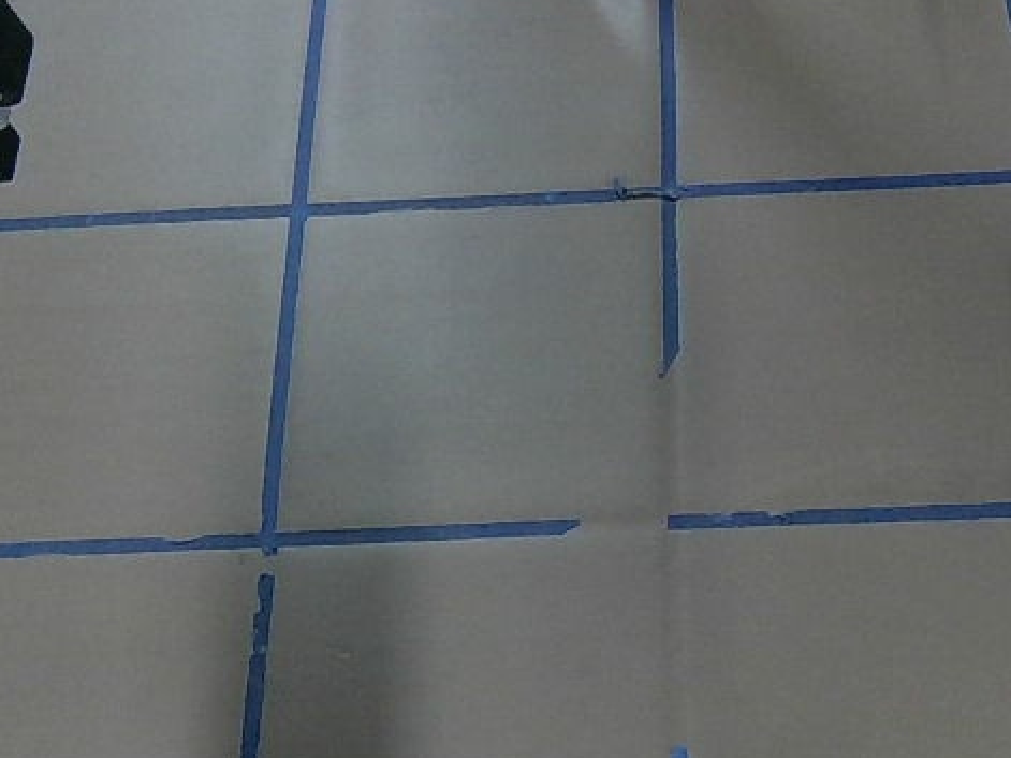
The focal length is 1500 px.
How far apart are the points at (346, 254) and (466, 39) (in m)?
0.19
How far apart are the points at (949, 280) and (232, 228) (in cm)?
46.9
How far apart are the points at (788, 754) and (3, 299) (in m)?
0.59
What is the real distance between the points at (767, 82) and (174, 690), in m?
0.55
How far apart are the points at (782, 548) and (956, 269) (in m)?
0.22
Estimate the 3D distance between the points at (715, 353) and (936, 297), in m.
0.14
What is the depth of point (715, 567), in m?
0.87
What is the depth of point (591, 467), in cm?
90.5
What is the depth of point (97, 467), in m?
0.92
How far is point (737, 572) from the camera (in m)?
0.87
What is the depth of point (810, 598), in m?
0.86
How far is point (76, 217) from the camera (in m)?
1.00
